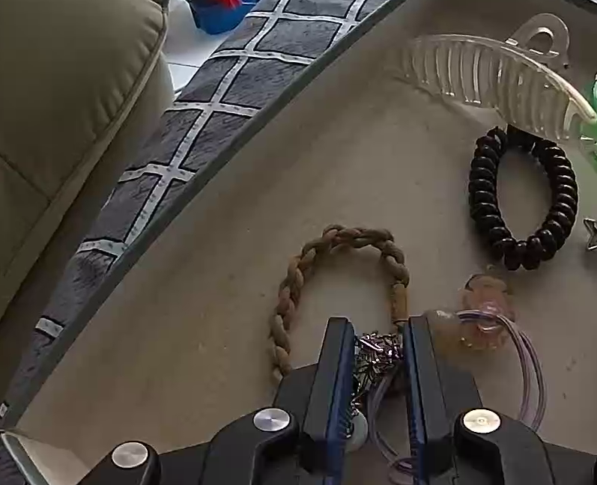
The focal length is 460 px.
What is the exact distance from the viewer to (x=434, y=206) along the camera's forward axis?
0.521ft

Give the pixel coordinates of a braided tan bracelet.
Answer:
(331, 286)

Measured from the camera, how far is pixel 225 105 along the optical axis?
0.670 feet

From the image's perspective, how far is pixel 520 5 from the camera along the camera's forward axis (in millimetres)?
197

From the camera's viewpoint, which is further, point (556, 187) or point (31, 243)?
point (31, 243)

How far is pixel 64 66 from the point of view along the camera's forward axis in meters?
0.359

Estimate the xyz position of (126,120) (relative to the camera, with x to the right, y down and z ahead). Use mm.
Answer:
(-171, -114, 421)

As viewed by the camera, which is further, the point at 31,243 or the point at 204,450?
the point at 31,243

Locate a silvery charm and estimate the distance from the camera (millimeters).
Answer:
[376,353], 130 millimeters

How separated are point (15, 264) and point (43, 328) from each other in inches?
10.37

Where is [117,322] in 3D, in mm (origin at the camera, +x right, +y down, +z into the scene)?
(-54, 24, 128)

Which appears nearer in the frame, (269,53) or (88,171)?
(269,53)

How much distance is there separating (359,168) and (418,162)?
0.075ft

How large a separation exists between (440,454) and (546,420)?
6.7cm

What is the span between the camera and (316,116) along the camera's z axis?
0.168m

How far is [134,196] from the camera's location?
0.186 meters

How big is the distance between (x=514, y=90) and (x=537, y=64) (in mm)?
17

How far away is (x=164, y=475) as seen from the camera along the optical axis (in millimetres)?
75

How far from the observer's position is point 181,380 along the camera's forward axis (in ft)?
0.448
